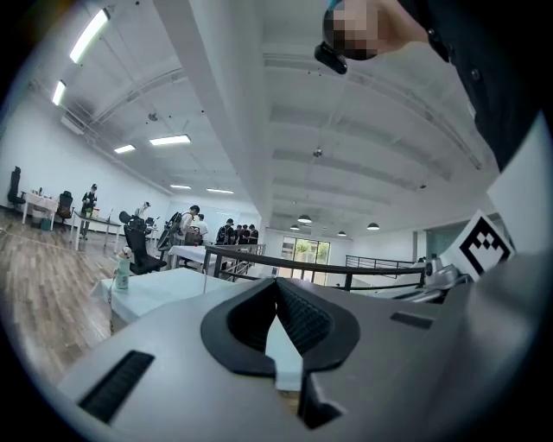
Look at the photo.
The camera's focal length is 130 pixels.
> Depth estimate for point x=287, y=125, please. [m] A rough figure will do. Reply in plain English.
Its depth is about 2.4 metres.
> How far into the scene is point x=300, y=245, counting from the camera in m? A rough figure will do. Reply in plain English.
6.3 metres or so.
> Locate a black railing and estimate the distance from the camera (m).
x=320, y=267, 1.2 metres
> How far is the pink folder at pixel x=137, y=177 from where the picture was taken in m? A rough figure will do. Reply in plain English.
The camera can't see the pink folder from here.
